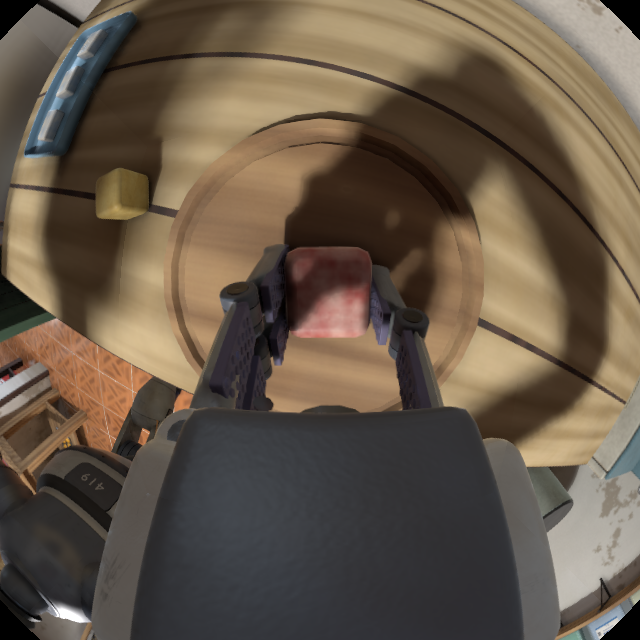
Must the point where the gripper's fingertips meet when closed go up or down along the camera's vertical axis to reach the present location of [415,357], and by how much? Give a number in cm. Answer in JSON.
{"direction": "down", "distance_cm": 2.5}

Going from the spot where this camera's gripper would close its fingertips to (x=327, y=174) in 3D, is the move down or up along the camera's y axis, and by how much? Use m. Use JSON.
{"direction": "up", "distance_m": 0.075}

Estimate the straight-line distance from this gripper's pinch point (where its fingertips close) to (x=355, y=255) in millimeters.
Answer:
28

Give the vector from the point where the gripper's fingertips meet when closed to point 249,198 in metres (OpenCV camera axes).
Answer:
(-0.048, -0.063, 0.011)

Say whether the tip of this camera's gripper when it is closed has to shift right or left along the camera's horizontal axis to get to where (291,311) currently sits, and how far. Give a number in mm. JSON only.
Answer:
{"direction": "left", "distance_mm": 18}

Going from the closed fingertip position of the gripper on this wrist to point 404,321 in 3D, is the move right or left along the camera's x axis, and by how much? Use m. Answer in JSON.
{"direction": "right", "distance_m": 0.029}

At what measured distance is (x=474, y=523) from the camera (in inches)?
0.51

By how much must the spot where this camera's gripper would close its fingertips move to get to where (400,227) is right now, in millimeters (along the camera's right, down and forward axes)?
(46, -44, 14)

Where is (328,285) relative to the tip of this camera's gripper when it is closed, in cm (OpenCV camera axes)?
(0.0, -0.3, -1.7)

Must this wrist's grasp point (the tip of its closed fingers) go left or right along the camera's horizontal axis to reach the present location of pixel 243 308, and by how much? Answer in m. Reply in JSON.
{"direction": "left", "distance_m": 0.030}

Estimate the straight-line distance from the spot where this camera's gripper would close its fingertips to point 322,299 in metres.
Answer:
0.02

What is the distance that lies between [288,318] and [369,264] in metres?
0.05

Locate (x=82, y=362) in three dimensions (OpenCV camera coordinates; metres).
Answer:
(-1.545, 0.277, 1.141)

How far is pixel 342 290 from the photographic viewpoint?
0.12 metres

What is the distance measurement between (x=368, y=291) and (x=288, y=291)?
1.47 inches

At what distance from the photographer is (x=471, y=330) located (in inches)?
6.43

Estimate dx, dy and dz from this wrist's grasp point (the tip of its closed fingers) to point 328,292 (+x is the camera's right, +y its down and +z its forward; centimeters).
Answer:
(0.0, 0.0, -1.6)

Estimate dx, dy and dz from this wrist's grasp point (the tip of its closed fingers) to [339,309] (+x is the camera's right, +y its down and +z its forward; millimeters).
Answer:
(5, 8, -14)

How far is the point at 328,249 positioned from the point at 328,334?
4.0 cm

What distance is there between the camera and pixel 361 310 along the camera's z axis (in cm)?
11.8
